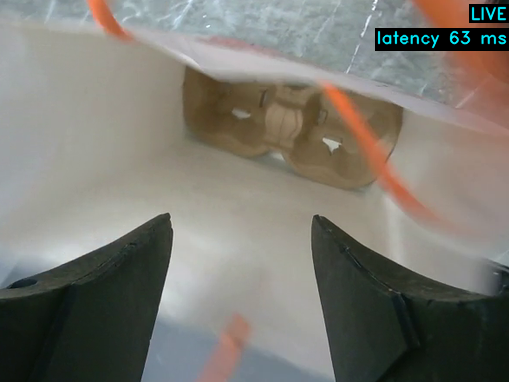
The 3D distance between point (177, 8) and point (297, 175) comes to 8.9 in.
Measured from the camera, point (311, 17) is 13.4 in away.
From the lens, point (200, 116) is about 14.5 in away.
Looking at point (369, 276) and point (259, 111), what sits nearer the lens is point (369, 276).
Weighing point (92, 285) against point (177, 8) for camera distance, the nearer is point (92, 285).
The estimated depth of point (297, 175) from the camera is 14.8 in.
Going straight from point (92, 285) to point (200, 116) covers 12.2 in.
